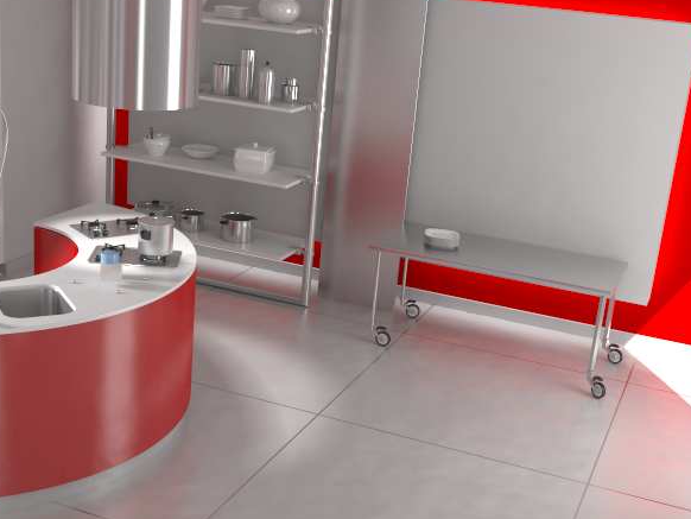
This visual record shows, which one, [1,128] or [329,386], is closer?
[329,386]

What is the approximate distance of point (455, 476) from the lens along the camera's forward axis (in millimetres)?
5316

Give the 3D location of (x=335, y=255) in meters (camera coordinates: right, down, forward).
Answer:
(-0.07, -0.02, 7.64)

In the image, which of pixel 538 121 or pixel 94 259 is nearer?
pixel 94 259

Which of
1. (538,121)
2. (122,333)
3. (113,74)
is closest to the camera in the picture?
(122,333)

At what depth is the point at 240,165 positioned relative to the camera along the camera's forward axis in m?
7.32

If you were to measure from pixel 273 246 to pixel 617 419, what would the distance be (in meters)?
2.68

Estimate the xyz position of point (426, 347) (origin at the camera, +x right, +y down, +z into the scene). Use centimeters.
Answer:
(54, 58, 699)

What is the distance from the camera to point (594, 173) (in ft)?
22.6

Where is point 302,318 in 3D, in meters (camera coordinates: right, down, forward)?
(-0.30, 0.41, 7.30)

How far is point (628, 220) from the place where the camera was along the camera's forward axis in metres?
6.87

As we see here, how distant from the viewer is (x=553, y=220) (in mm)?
7051

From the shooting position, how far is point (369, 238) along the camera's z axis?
24.6 ft

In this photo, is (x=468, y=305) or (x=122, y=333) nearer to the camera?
(x=122, y=333)

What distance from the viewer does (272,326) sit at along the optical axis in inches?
280

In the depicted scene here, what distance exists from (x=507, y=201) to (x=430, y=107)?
32.4 inches

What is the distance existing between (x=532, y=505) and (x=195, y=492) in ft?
5.35

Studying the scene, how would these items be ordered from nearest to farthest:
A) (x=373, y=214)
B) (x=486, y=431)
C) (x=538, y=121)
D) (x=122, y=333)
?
(x=122, y=333) → (x=486, y=431) → (x=538, y=121) → (x=373, y=214)

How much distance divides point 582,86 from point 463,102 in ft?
2.58

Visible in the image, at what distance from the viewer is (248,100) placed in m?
7.14

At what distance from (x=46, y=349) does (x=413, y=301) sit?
11.4ft

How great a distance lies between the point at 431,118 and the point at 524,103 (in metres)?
0.64

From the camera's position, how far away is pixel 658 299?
722 centimetres
